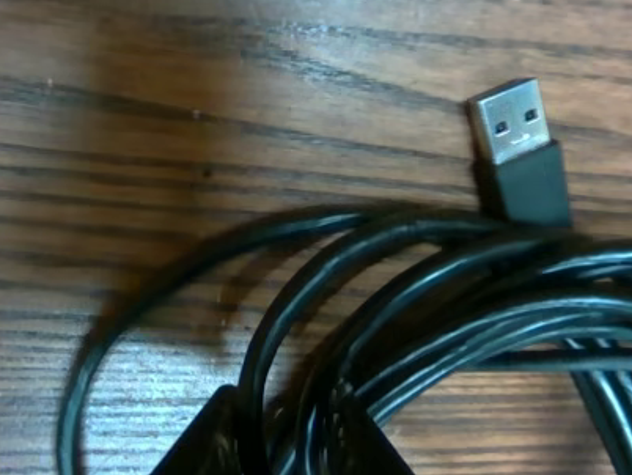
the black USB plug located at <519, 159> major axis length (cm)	2.9
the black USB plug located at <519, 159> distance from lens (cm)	10.0
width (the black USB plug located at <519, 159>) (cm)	1.7
